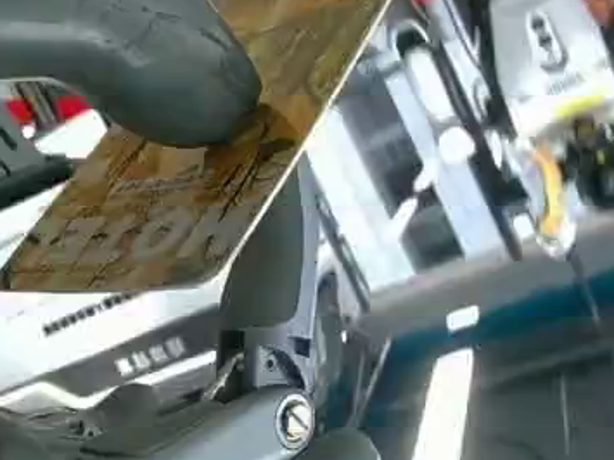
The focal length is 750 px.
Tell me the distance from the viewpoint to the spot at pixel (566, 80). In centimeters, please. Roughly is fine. about 186 centimeters
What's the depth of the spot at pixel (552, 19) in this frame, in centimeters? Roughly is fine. about 184 centimeters
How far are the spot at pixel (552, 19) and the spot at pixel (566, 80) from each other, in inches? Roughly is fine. about 6 inches
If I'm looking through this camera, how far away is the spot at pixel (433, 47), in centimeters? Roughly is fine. about 201 centimeters
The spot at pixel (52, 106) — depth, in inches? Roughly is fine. about 62 inches
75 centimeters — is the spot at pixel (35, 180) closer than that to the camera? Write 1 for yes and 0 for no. 0
